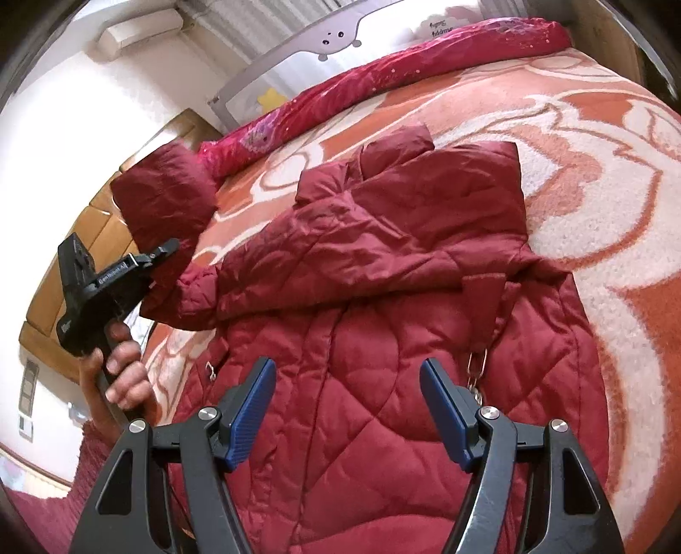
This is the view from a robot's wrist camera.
Question: Could you figure out which of the spot at (362, 163) and the spot at (210, 239) is farther away?
Answer: The spot at (210, 239)

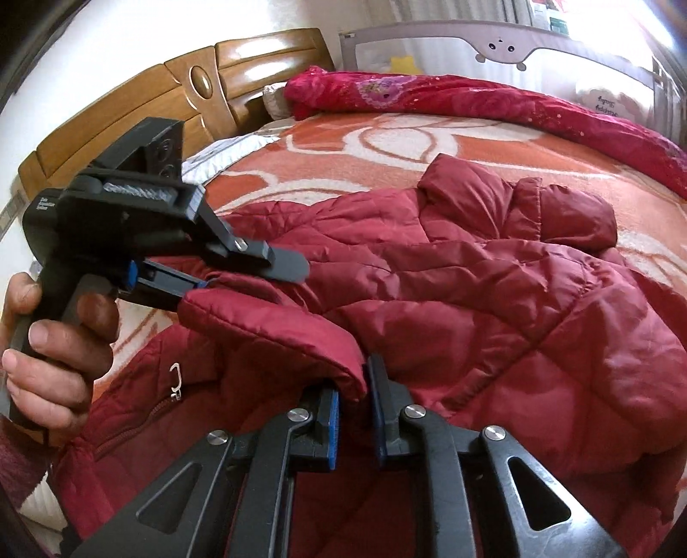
Question: Could you figure out which of the spot at (539, 135) and the spot at (255, 115) is farther away?
Answer: The spot at (255, 115)

